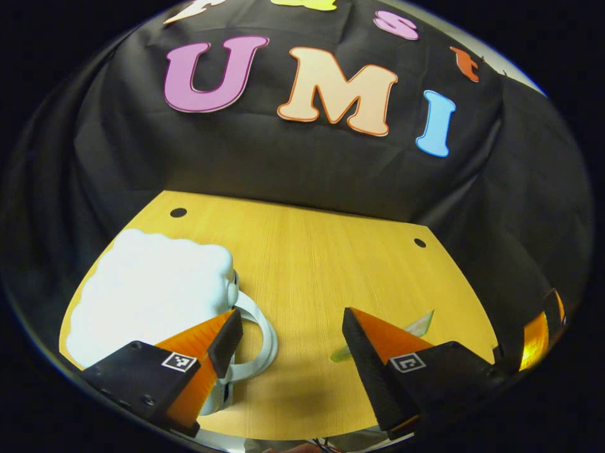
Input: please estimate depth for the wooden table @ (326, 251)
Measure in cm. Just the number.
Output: 52.8
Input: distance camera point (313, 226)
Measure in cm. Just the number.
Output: 61.8
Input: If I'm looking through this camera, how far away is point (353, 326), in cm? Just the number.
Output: 12.0
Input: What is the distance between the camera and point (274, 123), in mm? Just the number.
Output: 482
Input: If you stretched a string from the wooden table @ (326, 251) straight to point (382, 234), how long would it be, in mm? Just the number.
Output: 263
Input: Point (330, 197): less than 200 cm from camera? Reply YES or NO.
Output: YES
